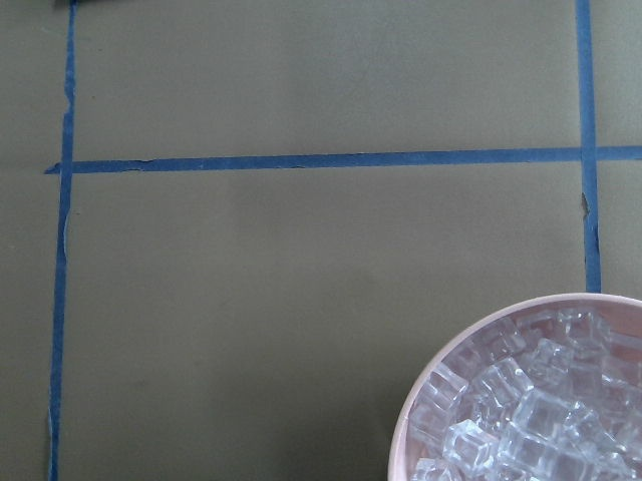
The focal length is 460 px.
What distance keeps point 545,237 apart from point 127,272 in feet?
1.043

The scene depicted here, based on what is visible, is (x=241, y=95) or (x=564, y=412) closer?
(x=564, y=412)

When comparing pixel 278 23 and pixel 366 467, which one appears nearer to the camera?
pixel 366 467

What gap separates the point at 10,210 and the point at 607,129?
0.471 m

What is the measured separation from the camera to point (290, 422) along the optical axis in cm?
34.5

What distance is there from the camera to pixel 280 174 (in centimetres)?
36.1

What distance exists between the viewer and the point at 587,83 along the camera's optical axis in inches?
13.36

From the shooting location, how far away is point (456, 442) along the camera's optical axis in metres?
0.276

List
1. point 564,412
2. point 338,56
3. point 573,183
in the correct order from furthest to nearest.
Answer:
1. point 338,56
2. point 573,183
3. point 564,412

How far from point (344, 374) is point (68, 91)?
32.1cm

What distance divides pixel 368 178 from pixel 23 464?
353 mm

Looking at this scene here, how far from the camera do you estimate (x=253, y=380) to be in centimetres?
35.1

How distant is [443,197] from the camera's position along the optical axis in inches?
13.59

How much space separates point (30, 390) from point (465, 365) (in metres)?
0.335

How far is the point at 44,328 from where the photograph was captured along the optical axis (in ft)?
1.221

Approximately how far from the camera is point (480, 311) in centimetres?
33.6

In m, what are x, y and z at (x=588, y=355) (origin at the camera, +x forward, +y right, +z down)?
(0.272, 0.156, 0.068)

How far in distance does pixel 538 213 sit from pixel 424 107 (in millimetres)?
114

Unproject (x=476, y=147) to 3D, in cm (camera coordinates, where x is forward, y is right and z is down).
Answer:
(34.5, 11.5, -6.8)

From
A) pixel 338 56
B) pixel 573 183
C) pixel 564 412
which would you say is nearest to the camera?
pixel 564 412

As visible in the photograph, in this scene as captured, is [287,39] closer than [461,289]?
No

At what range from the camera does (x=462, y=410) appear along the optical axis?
0.279m

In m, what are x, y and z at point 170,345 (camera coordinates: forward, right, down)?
(0.360, -0.118, 0.083)
